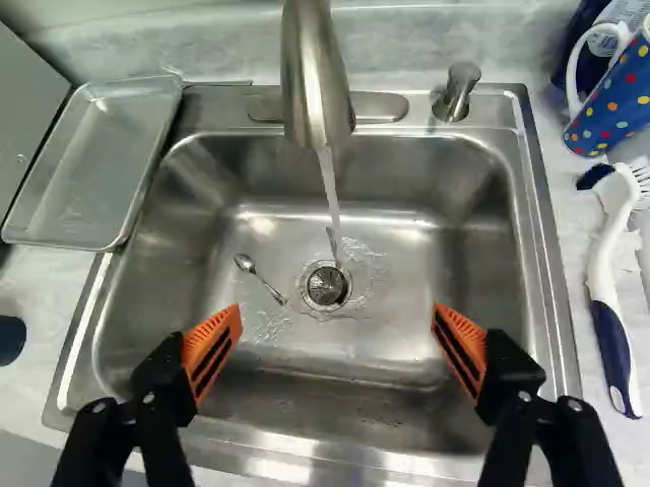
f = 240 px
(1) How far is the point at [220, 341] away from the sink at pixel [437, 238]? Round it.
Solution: 18 inches.
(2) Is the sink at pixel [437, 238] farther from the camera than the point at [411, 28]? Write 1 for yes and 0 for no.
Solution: 1
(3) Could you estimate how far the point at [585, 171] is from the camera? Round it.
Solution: 12 inches.
